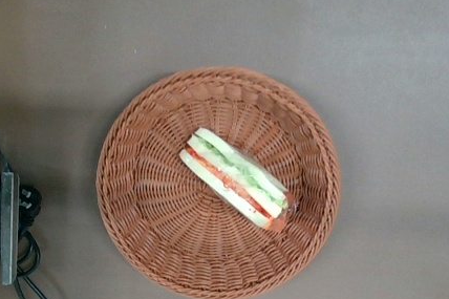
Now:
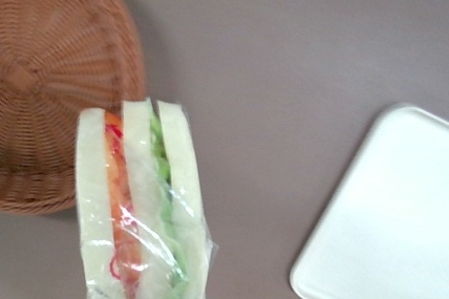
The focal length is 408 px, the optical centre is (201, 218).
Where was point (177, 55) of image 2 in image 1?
[345, 120]
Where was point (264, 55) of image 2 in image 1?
[425, 94]
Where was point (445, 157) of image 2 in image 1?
out of view
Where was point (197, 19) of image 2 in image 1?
[357, 84]
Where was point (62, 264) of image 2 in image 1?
out of view
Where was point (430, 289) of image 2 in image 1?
out of view
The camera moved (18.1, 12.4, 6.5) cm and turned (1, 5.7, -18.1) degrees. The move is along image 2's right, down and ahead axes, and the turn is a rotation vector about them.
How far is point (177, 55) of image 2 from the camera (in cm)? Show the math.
Same point in image 1: (345, 120)
Lens distortion: small
With the camera's turn undone = (345, 120) rotated by (-1, -5.7, 18.1) degrees = (322, 172)
Disparity in x = 322 - 177 = 145 px
Pixels from centre = 322 - 201 = 121 px
Depth = (focal length * move right - pixels from centre * move ahead) / disparity = (408 * 18.1 - 121 * 6.5) / 145 = (7384.8 - 786.5) / 145 = 6598.3 / 145 = 45.5 cm
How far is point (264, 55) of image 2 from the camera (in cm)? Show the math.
Same point in image 1: (425, 94)
Lens distortion: small
With the camera's turn undone = (425, 94) rotated by (-1, -5.7, 18.1) degrees = (399, 173)
Disparity in x = 399 - 264 = 135 px
Pixels from centre = 399 - 201 = 198 px
Depth = (focal length * move right - pixels from centre * move ahead) / disparity = (408 * 18.1 - 198 * 6.5) / 135 = (7384.8 - 1287) / 135 = 6097.8 / 135 = 45.2 cm
